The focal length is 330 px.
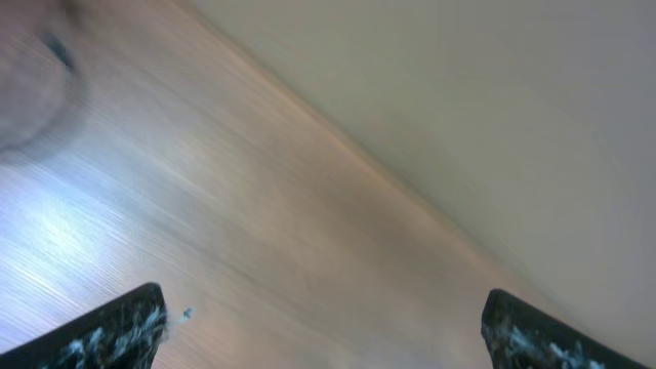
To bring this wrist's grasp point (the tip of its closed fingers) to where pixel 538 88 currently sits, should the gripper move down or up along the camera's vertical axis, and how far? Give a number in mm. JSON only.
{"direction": "up", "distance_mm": 126}

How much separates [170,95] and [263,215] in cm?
18.9

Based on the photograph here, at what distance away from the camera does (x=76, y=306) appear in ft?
0.994

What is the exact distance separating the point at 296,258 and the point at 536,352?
1.149ft

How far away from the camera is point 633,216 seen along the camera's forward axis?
0.363m

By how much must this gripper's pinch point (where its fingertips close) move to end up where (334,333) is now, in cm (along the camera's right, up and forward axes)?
(0.8, -14.3, 30.1)

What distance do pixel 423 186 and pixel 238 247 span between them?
27.8 cm

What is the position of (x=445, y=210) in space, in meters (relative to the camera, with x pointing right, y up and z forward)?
(0.179, -0.039, 0.510)

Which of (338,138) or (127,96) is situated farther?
(338,138)

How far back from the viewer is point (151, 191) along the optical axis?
1.194 feet

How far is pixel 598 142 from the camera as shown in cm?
32.3

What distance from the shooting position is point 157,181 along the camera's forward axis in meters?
0.370

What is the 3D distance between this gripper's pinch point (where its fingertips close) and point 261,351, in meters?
0.307

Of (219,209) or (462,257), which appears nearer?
(219,209)

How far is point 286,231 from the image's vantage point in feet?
1.360

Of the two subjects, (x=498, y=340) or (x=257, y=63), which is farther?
(x=257, y=63)

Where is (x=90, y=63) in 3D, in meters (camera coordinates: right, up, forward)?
(-0.277, 0.143, 0.382)

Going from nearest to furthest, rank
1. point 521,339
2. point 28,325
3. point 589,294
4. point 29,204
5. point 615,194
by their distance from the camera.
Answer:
1. point 521,339
2. point 28,325
3. point 29,204
4. point 615,194
5. point 589,294

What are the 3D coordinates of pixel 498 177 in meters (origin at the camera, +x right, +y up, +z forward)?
(0.213, 0.010, 0.415)

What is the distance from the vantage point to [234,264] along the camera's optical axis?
375mm

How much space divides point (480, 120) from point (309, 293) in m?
0.281

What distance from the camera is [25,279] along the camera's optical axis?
29.5cm

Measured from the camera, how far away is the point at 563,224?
0.420 meters

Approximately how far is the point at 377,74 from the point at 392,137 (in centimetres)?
9.5

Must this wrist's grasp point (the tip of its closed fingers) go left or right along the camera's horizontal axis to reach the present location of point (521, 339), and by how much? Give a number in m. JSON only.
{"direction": "right", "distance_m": 0.047}

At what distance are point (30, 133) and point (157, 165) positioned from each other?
0.394ft

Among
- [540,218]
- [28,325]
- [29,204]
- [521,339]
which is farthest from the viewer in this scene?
[540,218]
